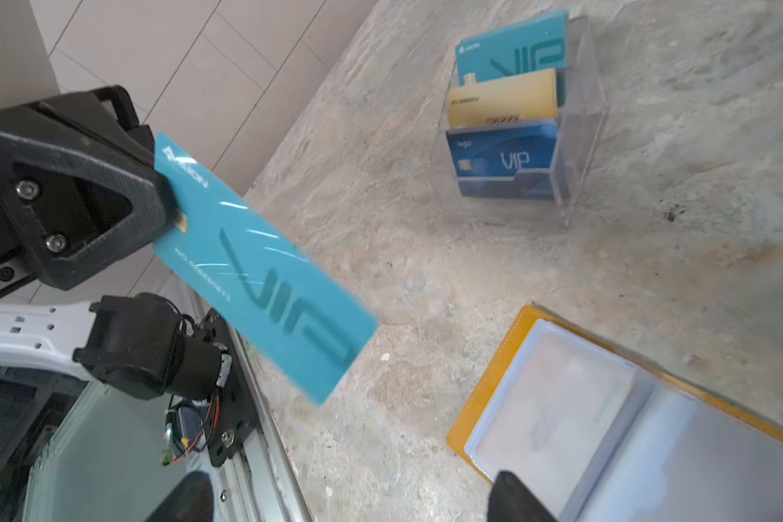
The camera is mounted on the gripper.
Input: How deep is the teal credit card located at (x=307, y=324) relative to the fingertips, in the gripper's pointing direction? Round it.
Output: 5 centimeters
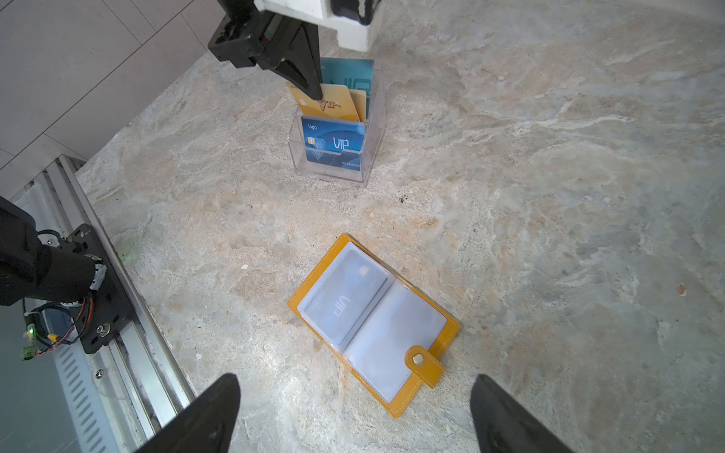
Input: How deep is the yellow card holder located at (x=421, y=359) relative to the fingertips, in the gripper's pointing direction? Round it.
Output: 10 centimeters
